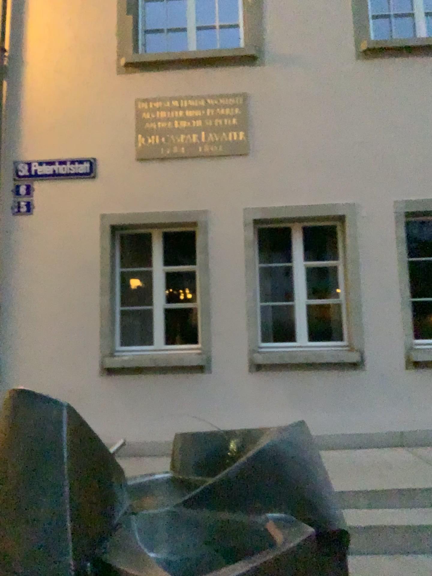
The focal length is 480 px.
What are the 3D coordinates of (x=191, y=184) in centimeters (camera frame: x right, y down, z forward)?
(-24, -98, 486)

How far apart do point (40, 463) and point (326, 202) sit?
3969 millimetres

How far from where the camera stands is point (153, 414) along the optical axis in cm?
459

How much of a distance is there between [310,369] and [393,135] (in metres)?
2.48

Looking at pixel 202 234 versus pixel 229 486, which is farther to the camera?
pixel 202 234

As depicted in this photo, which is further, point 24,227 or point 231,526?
point 24,227

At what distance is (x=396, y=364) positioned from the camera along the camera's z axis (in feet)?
14.8

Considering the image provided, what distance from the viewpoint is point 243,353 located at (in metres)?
4.61

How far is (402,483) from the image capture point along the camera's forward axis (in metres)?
3.29

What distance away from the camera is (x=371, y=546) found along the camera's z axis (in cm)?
286

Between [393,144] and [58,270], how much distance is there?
3.59 m

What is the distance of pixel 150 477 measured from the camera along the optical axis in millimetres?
2004

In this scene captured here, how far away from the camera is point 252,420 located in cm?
454

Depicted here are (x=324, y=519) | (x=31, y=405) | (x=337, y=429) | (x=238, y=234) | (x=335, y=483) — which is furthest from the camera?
(x=238, y=234)

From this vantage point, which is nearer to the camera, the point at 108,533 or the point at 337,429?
the point at 108,533

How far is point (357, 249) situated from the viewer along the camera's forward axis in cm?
467

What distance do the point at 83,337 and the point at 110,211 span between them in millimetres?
1288

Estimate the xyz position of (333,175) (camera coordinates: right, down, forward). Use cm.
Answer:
(117, -105, 478)

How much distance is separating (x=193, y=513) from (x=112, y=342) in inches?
135

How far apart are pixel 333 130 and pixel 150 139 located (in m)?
1.86

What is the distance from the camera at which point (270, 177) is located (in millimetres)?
4824

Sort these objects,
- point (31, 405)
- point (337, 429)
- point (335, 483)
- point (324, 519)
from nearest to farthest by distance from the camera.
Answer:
point (31, 405), point (324, 519), point (335, 483), point (337, 429)

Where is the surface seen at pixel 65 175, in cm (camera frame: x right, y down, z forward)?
(-155, -110, 498)
